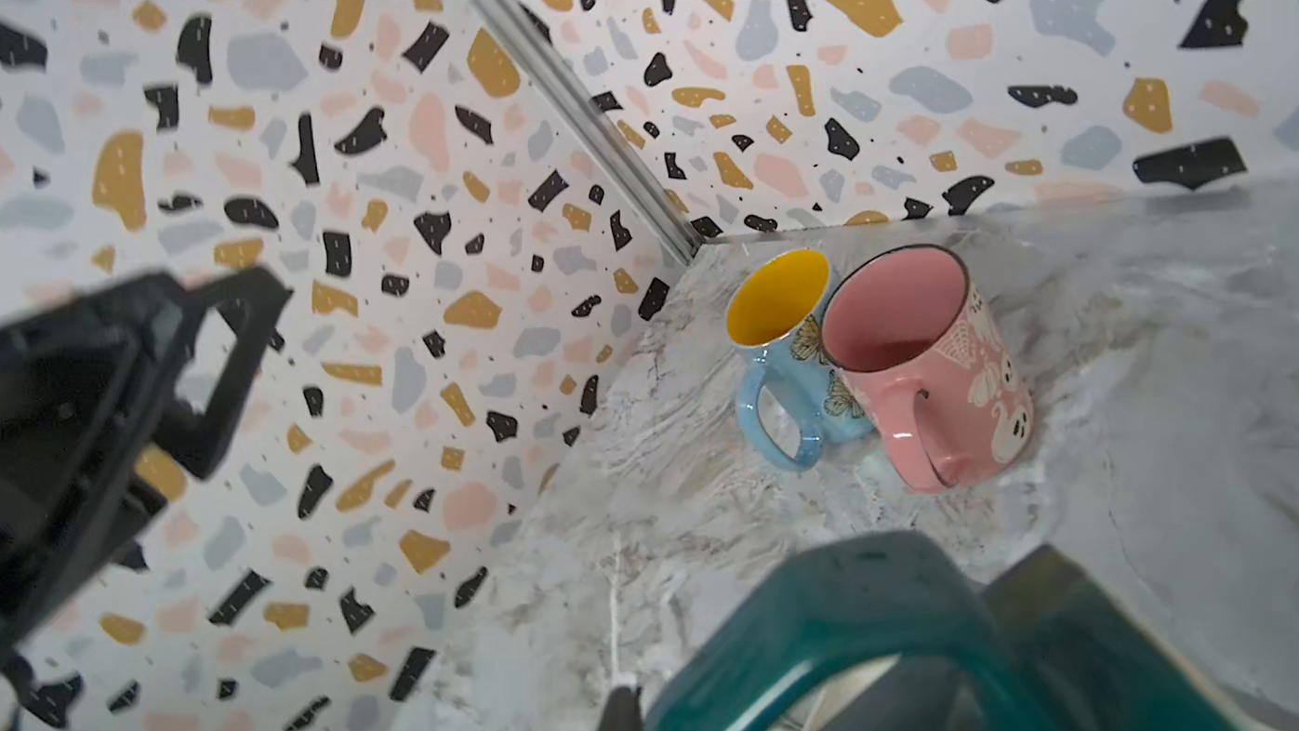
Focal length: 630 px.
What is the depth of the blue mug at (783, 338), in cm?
42.9
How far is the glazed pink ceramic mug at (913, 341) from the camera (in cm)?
35.5
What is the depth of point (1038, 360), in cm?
40.6
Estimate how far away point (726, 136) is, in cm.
64.4
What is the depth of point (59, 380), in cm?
15.9
